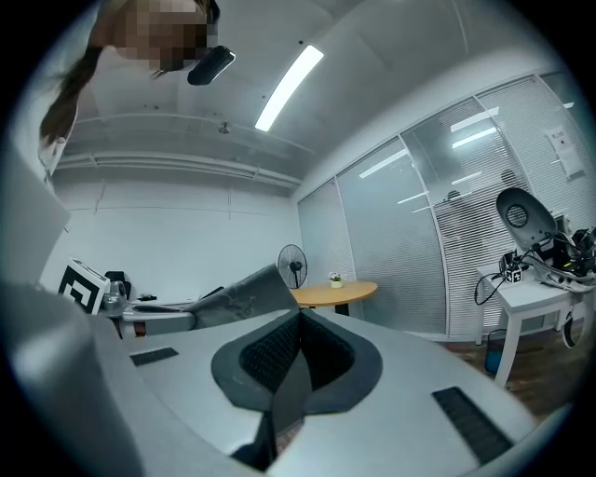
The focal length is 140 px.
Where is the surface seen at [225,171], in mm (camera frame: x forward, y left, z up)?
(2022, 1245, 1121)

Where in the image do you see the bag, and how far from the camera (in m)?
(245,293), 0.201 m

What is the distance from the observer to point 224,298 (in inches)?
7.25

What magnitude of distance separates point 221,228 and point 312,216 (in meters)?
1.64

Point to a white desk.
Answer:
(533, 294)

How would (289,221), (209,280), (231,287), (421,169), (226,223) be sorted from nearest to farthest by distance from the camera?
1. (231,287)
2. (421,169)
3. (209,280)
4. (226,223)
5. (289,221)

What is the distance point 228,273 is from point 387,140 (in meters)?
3.00

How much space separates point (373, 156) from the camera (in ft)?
5.21

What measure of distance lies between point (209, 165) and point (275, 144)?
1406 mm

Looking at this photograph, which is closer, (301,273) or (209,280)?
(209,280)

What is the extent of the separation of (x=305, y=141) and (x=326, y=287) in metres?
2.82

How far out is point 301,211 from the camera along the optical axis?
2.85 meters

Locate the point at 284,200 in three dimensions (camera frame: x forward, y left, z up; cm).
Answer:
(304.5, 37.3, 86.8)

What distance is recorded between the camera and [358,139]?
1.74 m

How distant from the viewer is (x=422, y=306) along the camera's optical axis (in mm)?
1143

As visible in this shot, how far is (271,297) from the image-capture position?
0.22m

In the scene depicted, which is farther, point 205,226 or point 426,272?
point 205,226

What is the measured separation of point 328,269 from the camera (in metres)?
2.26

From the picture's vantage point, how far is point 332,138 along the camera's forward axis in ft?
6.95
